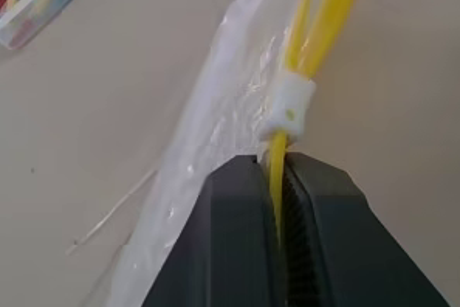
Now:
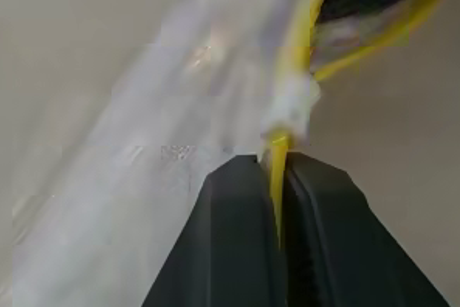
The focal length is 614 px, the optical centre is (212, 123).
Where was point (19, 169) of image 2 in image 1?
[133, 146]
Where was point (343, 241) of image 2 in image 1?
on the gripper
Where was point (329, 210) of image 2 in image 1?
on the gripper
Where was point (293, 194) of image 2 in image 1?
on the gripper
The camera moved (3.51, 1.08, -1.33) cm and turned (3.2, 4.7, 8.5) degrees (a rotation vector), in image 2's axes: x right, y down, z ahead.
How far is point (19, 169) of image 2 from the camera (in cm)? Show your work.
In image 1: (133, 146)
Lens distortion: small
Without the rotation = (133, 146) rotated by (-3.2, -4.7, -8.5) degrees = (88, 196)
Parallax in x = 88 − 19 = 69 px
Pixels from centre = 88 − 212 = -124 px
Depth = (focal length × move right − pixels from centre × move ahead) / parallax = (614 × 3.51 − (-124) × (-1.33)) / 69 = (2155.14 − 164.92) / 69 = 1990.22 / 69 = 28.8 cm
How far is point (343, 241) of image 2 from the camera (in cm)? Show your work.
In image 1: it moves with the camera, so can't triangulate
Depth by eye ≈ 7.1 cm
